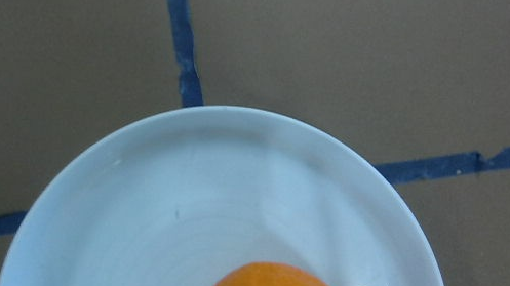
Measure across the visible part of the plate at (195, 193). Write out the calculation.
Actual size ≈ 16.8 cm
Edge pixels: (27, 215), (413, 215)
Apparent size = 413 − 27 = 386 px
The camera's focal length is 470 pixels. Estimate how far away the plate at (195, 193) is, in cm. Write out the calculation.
Depth = focal length × actual size / apparent size = 470 × 16.8 / 386 = 20.5 cm
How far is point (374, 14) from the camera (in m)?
0.228
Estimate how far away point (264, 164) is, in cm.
21.5
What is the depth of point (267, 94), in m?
0.226
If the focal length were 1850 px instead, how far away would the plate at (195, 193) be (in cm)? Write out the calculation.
Depth = focal length × actual size / apparent size = 1850 × 16.8 / 386 = 80.5 cm
